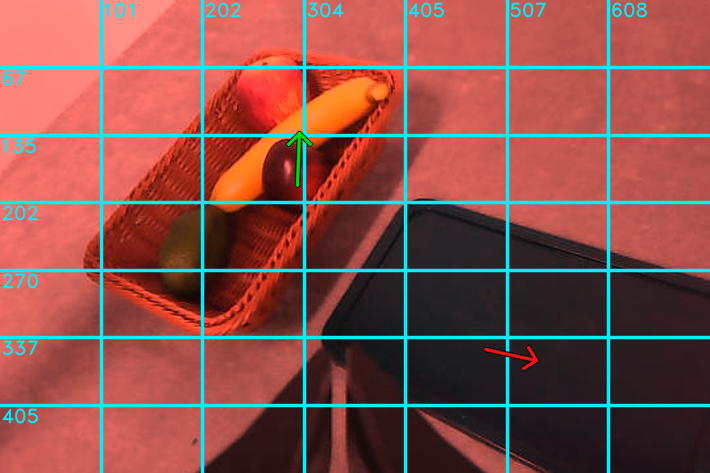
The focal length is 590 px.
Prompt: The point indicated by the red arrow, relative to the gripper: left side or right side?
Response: right

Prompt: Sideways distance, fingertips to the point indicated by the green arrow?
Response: 1.3 in left

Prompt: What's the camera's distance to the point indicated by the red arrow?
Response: roughly 15.9 in

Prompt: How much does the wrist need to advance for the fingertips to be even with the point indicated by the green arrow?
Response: roughly 16.6 in

